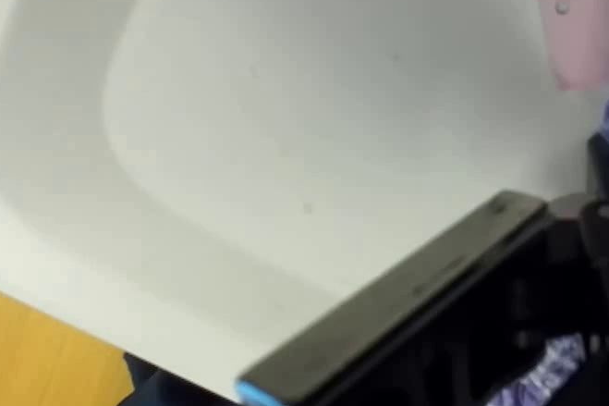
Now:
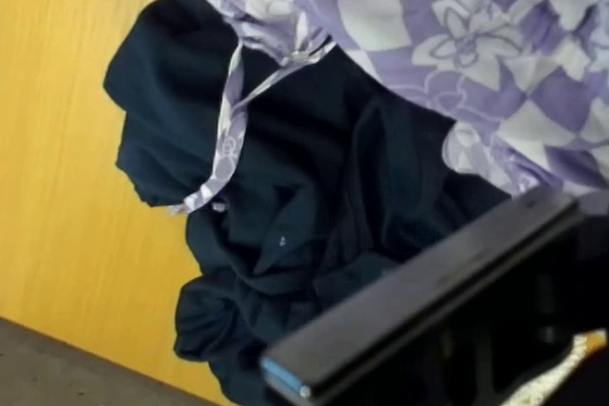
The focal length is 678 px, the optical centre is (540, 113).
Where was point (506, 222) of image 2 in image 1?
on the gripper
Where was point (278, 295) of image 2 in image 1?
out of view
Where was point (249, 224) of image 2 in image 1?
out of view
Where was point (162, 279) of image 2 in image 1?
out of view
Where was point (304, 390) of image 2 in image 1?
on the gripper
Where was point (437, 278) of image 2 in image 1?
on the gripper
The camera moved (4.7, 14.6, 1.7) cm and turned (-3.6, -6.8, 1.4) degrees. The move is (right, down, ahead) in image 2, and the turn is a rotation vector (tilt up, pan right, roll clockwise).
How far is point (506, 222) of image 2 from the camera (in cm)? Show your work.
Match in image 1: it moves with the camera, so can't triangulate
Depth by eye ≈ 11.9 cm
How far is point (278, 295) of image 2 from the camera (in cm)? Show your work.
Match in image 1: out of view, so can't triangulate
Depth by eye ≈ 30.8 cm
